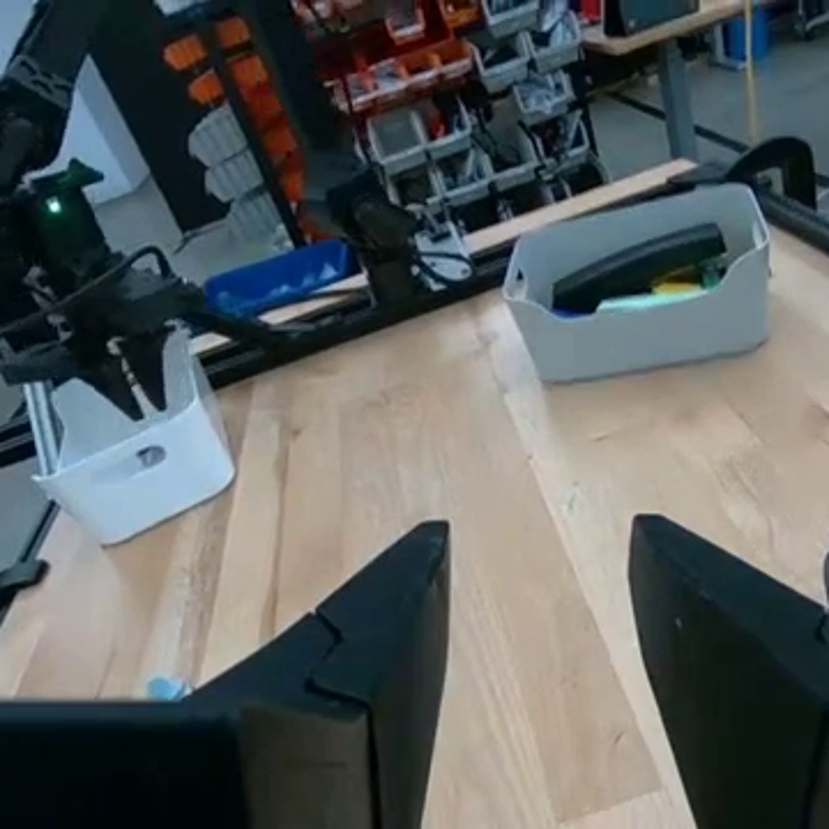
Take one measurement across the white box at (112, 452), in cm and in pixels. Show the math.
Real span ~ 13.1 cm
Opposite edges: (43, 485), (208, 408)
Span in pixels = sqrt((208 - 43)**2 + (485 - 408)**2) = 182 px
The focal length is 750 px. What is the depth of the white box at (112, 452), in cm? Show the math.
Distance from the camera = focal length * real span / span in pixels = 750 * 13.1 / 182 = 54.0 cm
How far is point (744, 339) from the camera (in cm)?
54.3
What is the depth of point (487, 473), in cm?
53.2
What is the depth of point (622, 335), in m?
0.552
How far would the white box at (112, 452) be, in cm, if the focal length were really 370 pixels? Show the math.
Distance from the camera = focal length * real span / span in pixels = 370 * 13.1 / 182 = 26.6 cm
